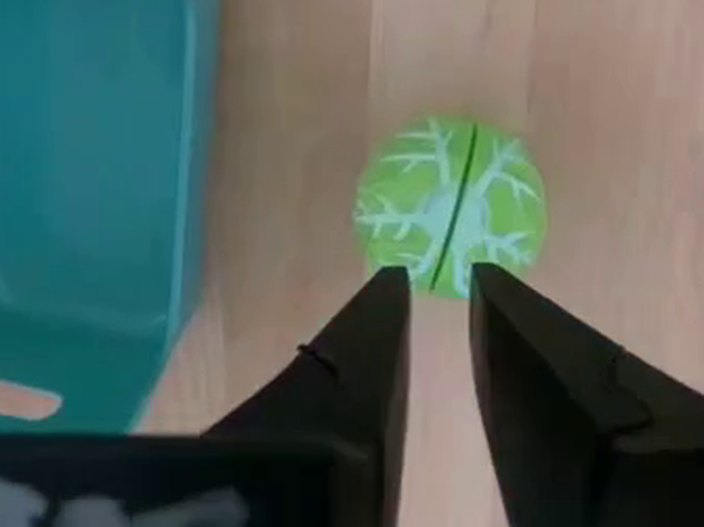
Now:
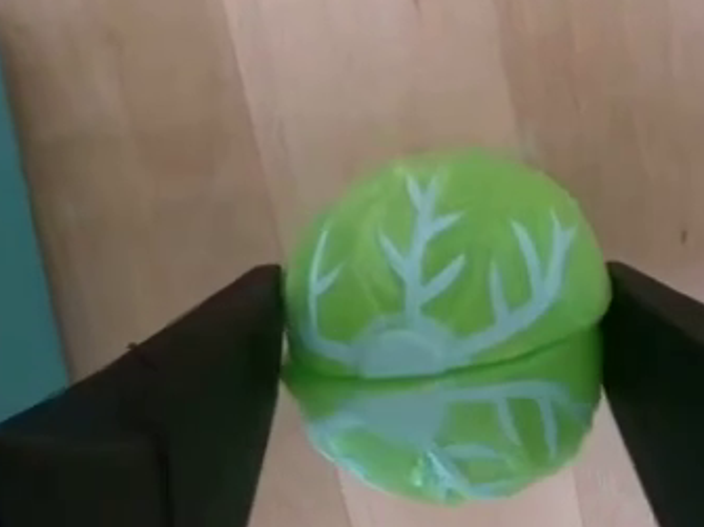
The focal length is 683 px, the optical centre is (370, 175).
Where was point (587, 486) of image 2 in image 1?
hidden
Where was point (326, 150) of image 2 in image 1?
[411, 100]
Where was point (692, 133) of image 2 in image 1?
[623, 135]
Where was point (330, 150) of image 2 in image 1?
[414, 101]
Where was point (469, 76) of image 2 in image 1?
[507, 76]
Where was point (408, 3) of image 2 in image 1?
[482, 25]
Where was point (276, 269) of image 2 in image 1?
on the gripper
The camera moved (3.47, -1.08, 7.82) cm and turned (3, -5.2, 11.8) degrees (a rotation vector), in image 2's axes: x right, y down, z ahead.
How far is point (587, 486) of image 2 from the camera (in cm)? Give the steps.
In image 1: hidden, so can't triangulate
Depth ≈ 13.0 cm
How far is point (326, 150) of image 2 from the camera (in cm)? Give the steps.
In image 1: (411, 100)
Lens distortion: small
Corrected for the turn = (411, 100) rotated by (-3, 5.2, -11.8) degrees = (460, 122)
Shift in x = 460 - 326 = 134 px
Pixels from centre = 460 - 370 = 90 px
Depth = (focal length · move right - pixels from centre · move ahead) / shift = (683 · 3.47 - 90 · 7.82) / 134 = (2370.01 - 703.8) / 134 = 1666.21 / 134 = 12.4 cm
